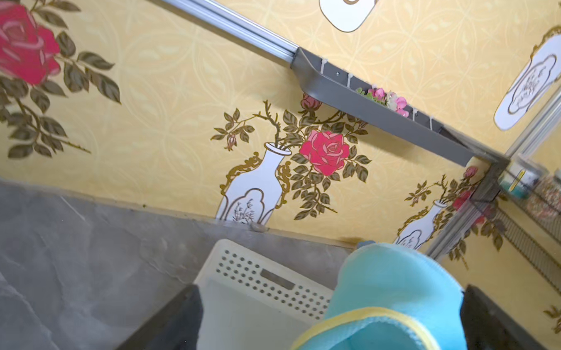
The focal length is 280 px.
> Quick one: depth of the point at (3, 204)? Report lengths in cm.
I'd say 54 cm.
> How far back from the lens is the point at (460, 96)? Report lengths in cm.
That's 61 cm.
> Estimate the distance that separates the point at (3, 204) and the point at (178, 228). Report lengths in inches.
Roughly 10 in in a straight line.
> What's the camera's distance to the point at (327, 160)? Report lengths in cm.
The point at (327, 160) sits about 66 cm away.
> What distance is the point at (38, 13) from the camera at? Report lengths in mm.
I'd say 447 mm.
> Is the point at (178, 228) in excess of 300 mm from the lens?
Yes.
